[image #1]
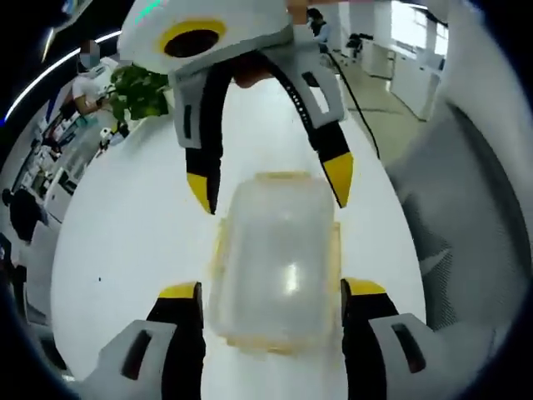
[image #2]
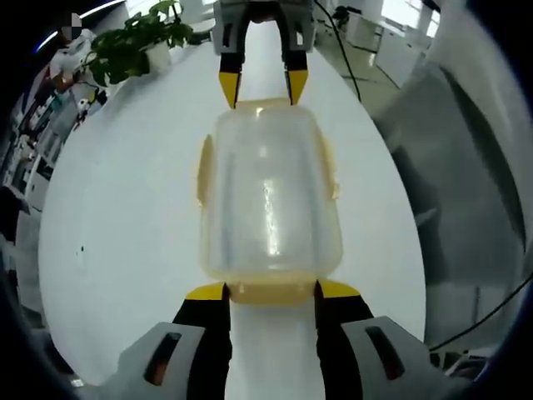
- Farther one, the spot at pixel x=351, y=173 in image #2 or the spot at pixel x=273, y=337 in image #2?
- I'd go with the spot at pixel x=351, y=173 in image #2.
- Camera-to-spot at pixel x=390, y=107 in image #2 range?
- Looks like 23.2 cm.
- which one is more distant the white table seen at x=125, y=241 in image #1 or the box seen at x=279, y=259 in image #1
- The more distant is the white table.
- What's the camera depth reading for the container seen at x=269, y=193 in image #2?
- Somewhere near 20.5 cm.
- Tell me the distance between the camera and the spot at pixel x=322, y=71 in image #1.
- 7.7 cm from the camera.
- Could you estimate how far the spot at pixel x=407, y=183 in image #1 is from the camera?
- The depth is 24.6 cm.
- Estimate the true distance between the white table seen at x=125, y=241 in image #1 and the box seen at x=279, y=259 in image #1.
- 30.9 cm or so.
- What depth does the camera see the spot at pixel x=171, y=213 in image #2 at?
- I'd say 21.1 cm.
